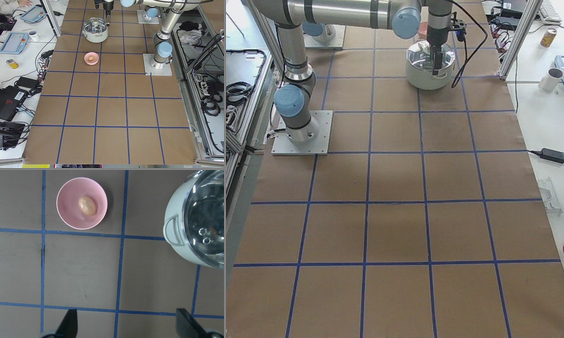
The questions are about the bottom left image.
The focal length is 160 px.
the pot near 178,216-the egg near 87,205 closer to camera: the pot
width (the egg near 87,205): 1.7 in
the egg near 87,205 end-to-end length: 2.3 in
